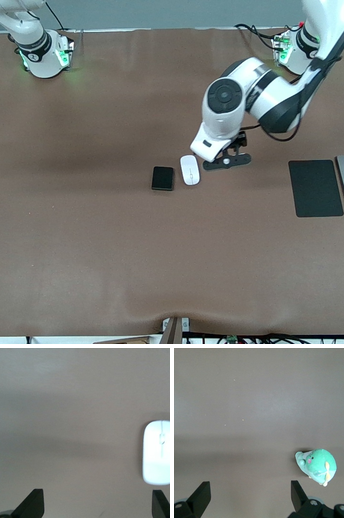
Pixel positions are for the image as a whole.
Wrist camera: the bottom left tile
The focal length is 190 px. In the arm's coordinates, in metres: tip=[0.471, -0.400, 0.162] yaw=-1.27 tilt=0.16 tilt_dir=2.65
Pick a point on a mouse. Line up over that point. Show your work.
Mouse: pixel (160, 452)
Going straight down, the gripper lands at: (114, 447)
Offset right in the picture ≈ 0.076 m
Offset up in the picture ≈ 0.001 m
Picture right, in the arm's axes = (cos(yaw), sin(yaw)) = (cos(-1.27), sin(-1.27)) = (0.296, -0.955)
Picture up, in the arm's axes = (-sin(yaw), cos(yaw)) = (0.955, 0.296)
Move = offset right × picture right + offset up × picture up = 0.076 × (0.296, -0.955) + 0.001 × (0.955, 0.296) = (0.023, -0.072) m
Target = tip + move = (0.471, -0.400) + (0.023, -0.072) = (0.494, -0.472) m
Length of the move = √(0.023² + (-0.072)²) = 0.076 m
Lined up before moving (within 0.02 m)? 0.076 ≥ 0.02, so no
